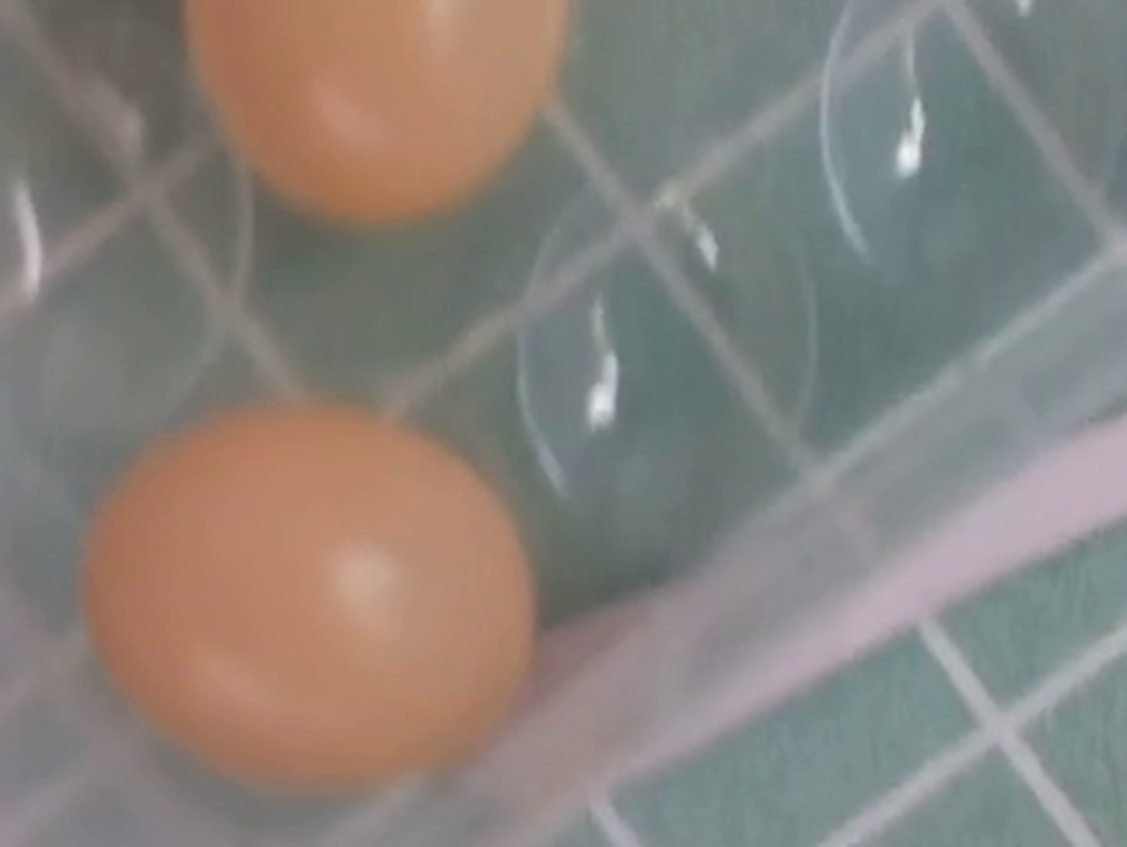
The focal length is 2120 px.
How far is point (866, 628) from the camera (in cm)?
28.1
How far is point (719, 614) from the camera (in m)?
0.28
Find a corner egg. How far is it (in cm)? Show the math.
Location: (313, 596)
Endpoints: (85, 598), (537, 598)
Size in pixels = 537 - 85 = 452 px
Actual size: about 5.3 cm
Distance from the camera = focal length * actual size / size in pixels = 2120 * 5.3 / 452 = 24.9 cm
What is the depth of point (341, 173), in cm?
24.9
